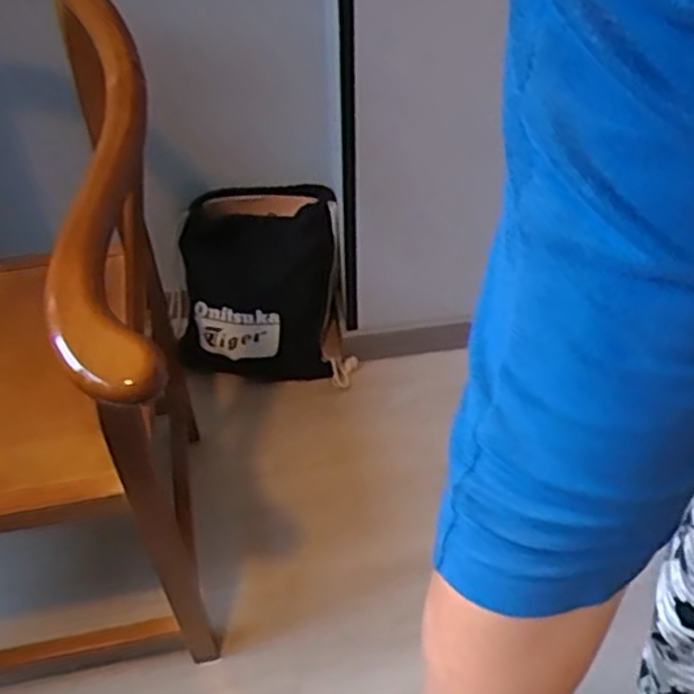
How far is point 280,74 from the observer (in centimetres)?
97.8

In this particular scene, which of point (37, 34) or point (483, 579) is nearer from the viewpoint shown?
point (483, 579)

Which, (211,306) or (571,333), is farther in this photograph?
(211,306)

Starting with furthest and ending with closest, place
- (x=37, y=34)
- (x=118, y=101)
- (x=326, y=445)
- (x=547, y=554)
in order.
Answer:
(x=326, y=445)
(x=37, y=34)
(x=118, y=101)
(x=547, y=554)

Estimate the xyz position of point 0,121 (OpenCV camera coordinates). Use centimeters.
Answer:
(-42.6, -27.8, 94.8)

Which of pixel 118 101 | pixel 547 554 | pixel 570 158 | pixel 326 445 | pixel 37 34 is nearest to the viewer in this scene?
pixel 570 158

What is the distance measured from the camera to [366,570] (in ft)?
3.23

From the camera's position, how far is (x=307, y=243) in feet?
3.65

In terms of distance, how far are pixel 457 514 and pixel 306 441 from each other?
31.81 inches

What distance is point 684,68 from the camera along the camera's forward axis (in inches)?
6.52

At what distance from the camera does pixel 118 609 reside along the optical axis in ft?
3.15

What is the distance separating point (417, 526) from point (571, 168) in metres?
0.86

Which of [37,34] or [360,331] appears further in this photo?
[360,331]

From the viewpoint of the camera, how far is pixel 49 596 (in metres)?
0.94

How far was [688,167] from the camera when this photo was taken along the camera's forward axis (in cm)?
17.6

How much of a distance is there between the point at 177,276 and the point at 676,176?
101.9 cm

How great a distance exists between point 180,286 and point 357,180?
331 mm

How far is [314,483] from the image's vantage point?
1057 mm

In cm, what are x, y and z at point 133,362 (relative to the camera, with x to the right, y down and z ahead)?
(-14.8, 1.1, 53.3)

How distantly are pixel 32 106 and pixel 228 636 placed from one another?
685 mm

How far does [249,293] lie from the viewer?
1116mm

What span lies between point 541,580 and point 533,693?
0.241 feet

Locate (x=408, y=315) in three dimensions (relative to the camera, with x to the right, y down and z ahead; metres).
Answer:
(0.095, -0.048, 1.177)
